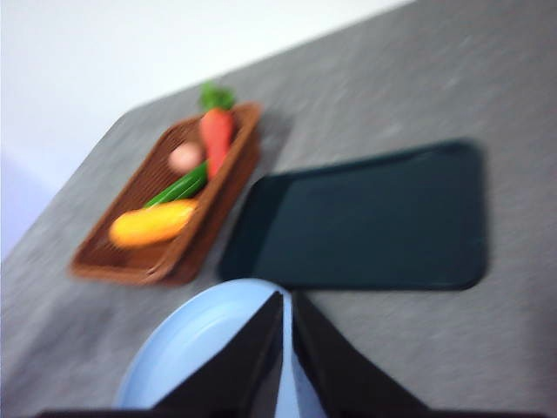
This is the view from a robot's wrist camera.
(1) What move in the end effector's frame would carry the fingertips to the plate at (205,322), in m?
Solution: left 0.079, then down 0.174, then forward 0.216
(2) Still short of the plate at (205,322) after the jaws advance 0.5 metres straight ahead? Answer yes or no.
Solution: no
